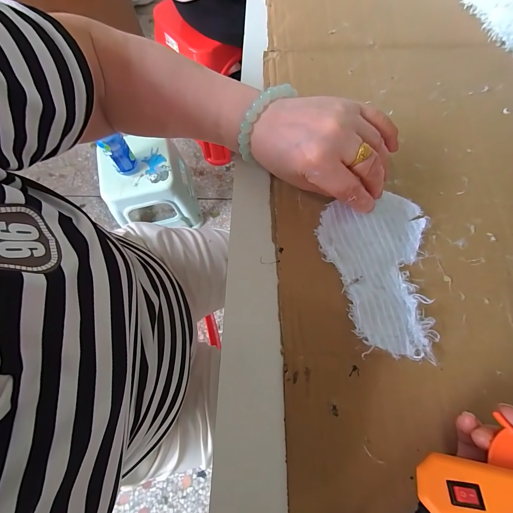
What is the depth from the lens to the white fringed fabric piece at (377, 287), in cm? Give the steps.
Opposite edges: (383, 192), (399, 357)
Physical size across the view ≈ 14.3 cm
Size in pixels = sqrt((399 - 383)^2 + (357 - 192)^2) = 166 px
Focal length ≈ 270 px
Depth = focal length * physical size / size in pixels = 270 * 14.3 / 166 = 23.3 cm
